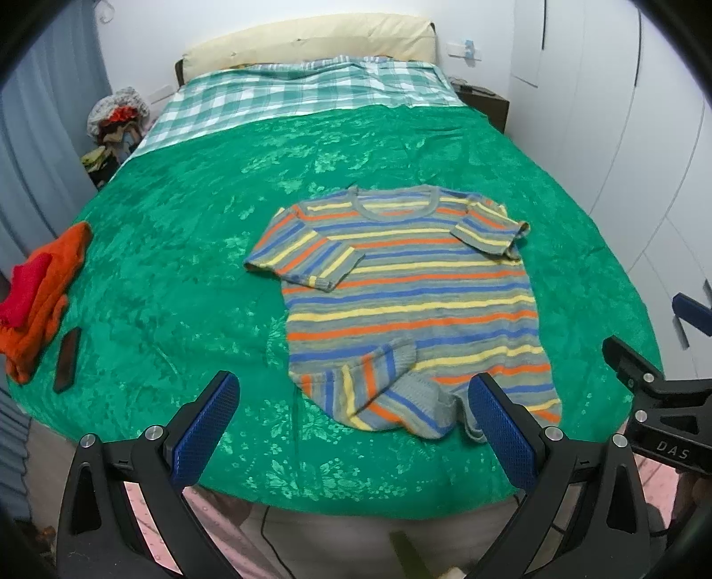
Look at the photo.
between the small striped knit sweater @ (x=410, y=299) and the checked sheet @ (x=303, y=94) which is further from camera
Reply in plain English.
In terms of distance to the camera, between the small striped knit sweater @ (x=410, y=299) and the checked sheet @ (x=303, y=94) the larger belongs to the checked sheet.
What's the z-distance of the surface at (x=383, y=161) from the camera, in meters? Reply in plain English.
Seen from the camera, the surface at (x=383, y=161) lies at a depth of 0.598 meters.
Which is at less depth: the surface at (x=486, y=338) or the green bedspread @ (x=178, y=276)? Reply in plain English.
The surface at (x=486, y=338) and the green bedspread @ (x=178, y=276) differ in depth, and the closer of them is the surface at (x=486, y=338).
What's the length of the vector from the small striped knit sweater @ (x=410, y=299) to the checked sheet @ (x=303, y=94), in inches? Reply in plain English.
The distance separating the small striped knit sweater @ (x=410, y=299) and the checked sheet @ (x=303, y=94) is roughly 51.9 inches.
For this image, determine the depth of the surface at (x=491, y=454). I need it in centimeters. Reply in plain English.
The surface at (x=491, y=454) appears at a camera distance of 23.3 centimeters.
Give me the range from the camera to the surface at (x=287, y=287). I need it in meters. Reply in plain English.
The range from the camera to the surface at (x=287, y=287) is 0.382 meters.
